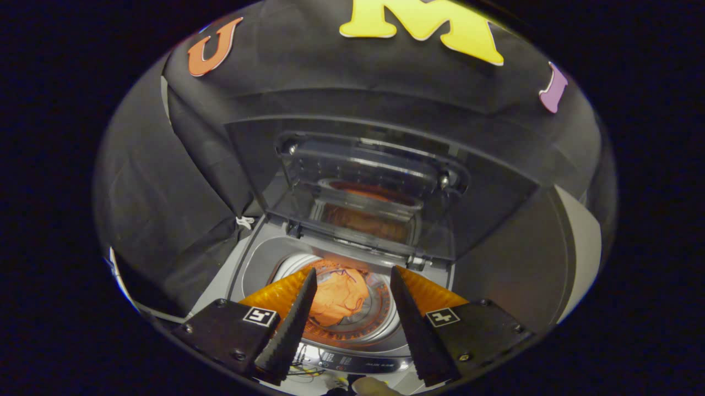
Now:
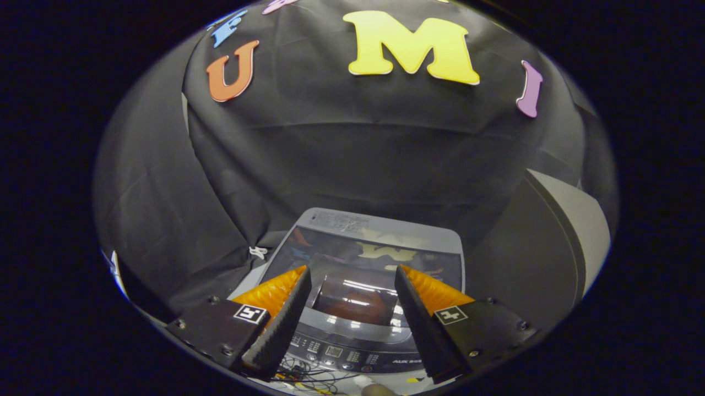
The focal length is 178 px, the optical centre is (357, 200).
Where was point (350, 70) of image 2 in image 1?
[342, 32]
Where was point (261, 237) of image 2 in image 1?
[247, 206]
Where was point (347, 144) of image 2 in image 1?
[335, 111]
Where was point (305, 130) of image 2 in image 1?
[287, 96]
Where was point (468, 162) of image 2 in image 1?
[473, 144]
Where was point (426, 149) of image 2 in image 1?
[427, 123]
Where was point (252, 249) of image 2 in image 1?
[239, 220]
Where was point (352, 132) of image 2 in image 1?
[341, 99]
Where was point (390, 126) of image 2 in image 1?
[388, 93]
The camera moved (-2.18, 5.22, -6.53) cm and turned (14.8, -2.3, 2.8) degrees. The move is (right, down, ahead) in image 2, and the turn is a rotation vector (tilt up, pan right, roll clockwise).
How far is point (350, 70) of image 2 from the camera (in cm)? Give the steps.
Same point in image 1: (342, 32)
Lens distortion: too large to triangulate
Estimated depth ≈ 36.4 cm
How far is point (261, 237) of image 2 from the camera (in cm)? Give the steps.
Same point in image 1: (247, 206)
Lens distortion: too large to triangulate
Estimated depth ≈ 103.3 cm
